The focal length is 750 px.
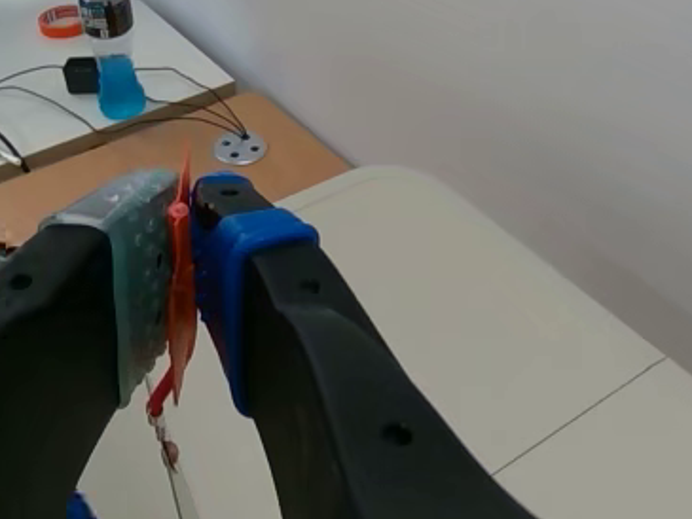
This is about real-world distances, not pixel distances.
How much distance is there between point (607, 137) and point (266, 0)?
532 mm

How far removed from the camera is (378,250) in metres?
0.575

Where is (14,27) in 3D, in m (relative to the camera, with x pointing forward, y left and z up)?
(1.210, 0.580, 0.405)

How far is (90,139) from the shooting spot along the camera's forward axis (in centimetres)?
100.6

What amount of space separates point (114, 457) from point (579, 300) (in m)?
0.331

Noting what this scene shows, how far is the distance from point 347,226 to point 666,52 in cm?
27.3

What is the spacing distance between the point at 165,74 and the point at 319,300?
1.102 metres

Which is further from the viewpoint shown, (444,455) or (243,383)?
(243,383)

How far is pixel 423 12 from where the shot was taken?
75.6cm

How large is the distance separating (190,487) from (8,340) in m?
0.385

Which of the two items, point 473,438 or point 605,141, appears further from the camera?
point 605,141

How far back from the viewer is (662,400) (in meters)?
0.493

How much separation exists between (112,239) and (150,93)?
3.411ft

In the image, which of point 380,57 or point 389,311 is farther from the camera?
point 380,57

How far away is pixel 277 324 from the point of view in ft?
0.290

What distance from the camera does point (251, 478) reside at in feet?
1.453

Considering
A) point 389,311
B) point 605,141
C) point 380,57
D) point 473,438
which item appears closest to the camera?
point 473,438

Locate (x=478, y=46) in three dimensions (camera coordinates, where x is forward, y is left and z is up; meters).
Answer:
(0.719, -0.127, 0.207)

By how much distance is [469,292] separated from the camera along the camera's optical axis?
0.549 metres

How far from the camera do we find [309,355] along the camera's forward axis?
3.08 inches

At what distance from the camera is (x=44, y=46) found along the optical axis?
1.169 metres

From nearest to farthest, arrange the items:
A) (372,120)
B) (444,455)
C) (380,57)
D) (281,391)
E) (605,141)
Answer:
1. (444,455)
2. (281,391)
3. (605,141)
4. (380,57)
5. (372,120)

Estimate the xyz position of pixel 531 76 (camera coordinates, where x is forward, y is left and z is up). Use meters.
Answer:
(0.684, -0.168, 0.167)
